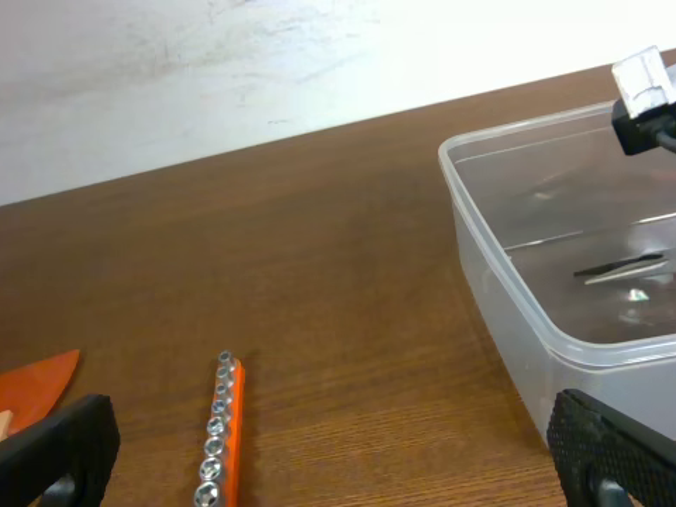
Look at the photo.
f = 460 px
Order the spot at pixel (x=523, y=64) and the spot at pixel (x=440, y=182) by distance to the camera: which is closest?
spot at pixel (x=440, y=182)
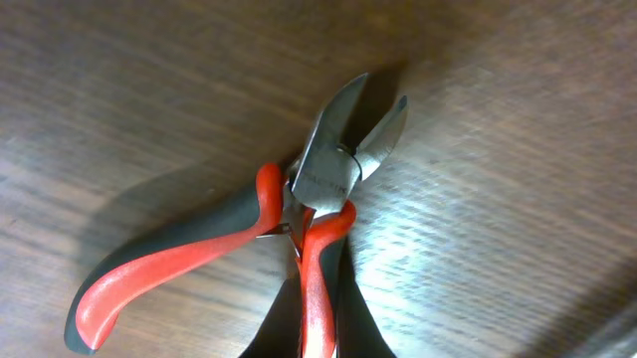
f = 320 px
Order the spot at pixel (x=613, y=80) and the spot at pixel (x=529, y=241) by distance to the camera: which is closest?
spot at pixel (x=613, y=80)
